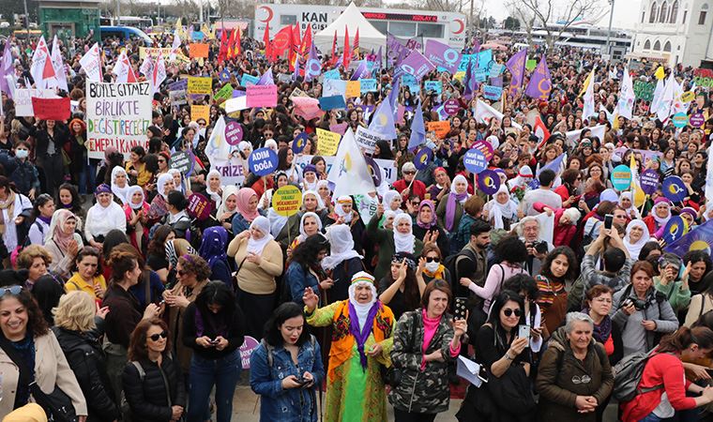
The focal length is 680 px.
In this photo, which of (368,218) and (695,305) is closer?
(695,305)

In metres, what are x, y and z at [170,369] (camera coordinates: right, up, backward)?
(-1.19, -1.02, -4.35)

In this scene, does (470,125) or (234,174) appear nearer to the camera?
(234,174)

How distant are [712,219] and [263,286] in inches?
175

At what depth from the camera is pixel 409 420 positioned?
4.59 m

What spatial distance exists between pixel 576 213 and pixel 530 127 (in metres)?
7.16

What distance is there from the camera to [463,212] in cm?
745

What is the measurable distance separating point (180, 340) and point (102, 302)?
655 mm

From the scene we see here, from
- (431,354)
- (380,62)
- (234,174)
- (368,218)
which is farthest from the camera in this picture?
(380,62)

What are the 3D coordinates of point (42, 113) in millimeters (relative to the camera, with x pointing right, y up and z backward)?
(-4602, 1424, -9984)

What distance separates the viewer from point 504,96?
662 inches

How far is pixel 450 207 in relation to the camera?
770 centimetres

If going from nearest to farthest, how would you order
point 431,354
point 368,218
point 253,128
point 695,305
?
point 431,354, point 695,305, point 368,218, point 253,128

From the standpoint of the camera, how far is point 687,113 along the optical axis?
1730 centimetres

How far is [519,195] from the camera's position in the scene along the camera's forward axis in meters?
8.51

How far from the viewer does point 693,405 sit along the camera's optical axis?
4.54m

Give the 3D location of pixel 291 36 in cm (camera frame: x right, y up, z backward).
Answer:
(-209, 562, -2186)

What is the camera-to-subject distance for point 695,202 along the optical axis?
9.23m

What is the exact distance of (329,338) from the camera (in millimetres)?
5586

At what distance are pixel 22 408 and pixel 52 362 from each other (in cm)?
78

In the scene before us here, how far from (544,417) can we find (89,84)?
26.5 feet

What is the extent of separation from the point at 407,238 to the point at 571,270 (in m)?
1.49

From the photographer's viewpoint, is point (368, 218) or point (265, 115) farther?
point (265, 115)
